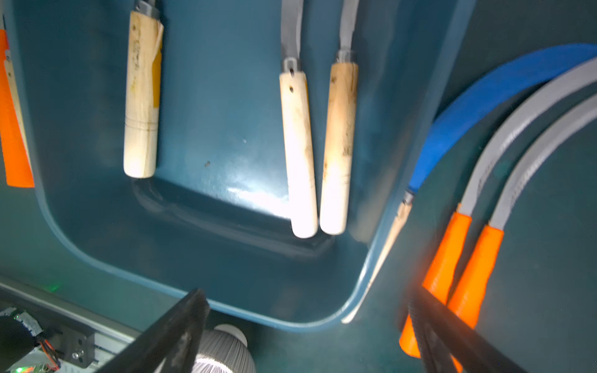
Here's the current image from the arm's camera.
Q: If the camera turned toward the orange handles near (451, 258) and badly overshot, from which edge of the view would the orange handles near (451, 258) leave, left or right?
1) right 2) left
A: 2) left
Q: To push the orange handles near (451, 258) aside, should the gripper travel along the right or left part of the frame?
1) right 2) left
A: 1) right
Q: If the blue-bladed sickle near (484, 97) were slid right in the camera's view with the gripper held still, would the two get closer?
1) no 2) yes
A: 1) no
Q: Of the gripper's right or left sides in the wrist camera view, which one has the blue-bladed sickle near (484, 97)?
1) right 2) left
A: 1) right
